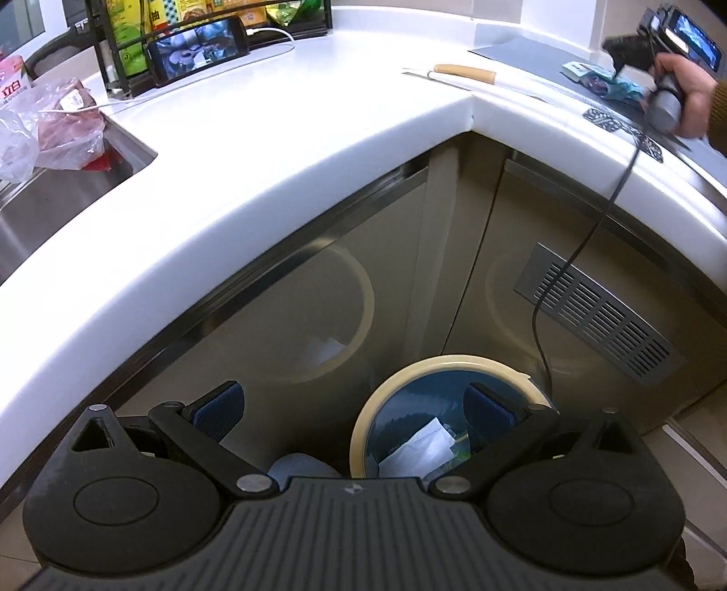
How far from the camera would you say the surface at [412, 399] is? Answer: 57.6cm
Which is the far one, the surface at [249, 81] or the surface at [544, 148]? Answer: the surface at [249, 81]
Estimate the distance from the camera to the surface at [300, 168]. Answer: 17.7cm
